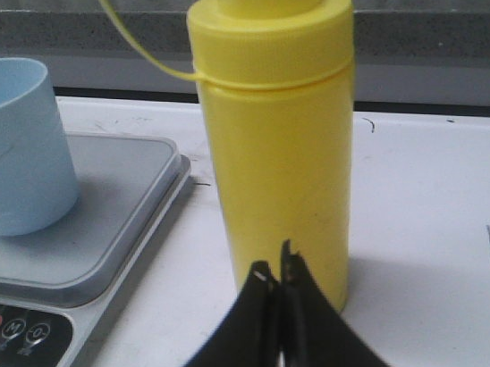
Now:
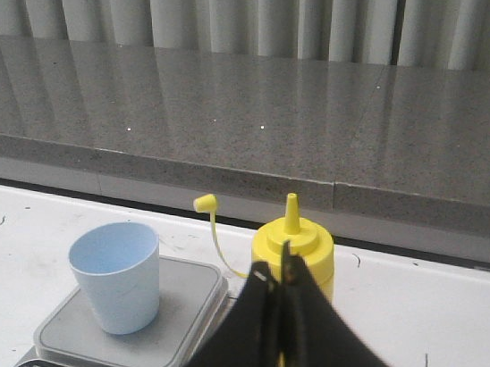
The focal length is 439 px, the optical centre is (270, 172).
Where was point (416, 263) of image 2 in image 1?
[451, 120]
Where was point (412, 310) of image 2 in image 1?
[456, 173]
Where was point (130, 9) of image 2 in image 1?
out of view
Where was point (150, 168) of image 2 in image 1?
[72, 29]
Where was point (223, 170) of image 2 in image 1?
[172, 17]
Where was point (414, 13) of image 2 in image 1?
out of view
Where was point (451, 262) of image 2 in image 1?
out of view
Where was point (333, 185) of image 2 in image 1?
hidden
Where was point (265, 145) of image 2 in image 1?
out of view
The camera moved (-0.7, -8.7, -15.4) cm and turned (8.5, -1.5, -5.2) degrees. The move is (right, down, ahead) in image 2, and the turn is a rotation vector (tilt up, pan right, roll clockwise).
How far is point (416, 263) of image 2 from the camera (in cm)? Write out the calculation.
Match in image 1: (451, 120)
Lens distortion: small
Without the rotation = (451, 120) rotated by (-8.5, 1.5, 5.2) degrees = (465, 202)
Parallax in y = 202 - 263 = -61 px
Pixels from centre = 202 - 172 = 30 px
Depth = (focal length * move down - pixels from centre * move ahead) / parallax = (439 * (-8.7) - 30 * (-15.4)) / (-61) = (-3819.3 - (-462)) / (-61) = -3357.3 / (-61) = 55.0 cm
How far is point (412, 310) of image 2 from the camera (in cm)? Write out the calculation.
Match in image 1: (456, 173)
Lens distortion: small
Without the rotation = (456, 173) rotated by (-8.5, 1.5, 5.2) degrees = (469, 257)
Parallax in x = 469 - 412 = 57 px
Pixels from centre = 469 - 270 = 199 px
Depth = (focal length * move right - pixels from centre * move ahead) / parallax = (439 * (-0.7) - 199 * (-15.4)) / 57 = (-307.3 - (-3064.6)) / 57 = 2757.3 / 57 = 48.4 cm
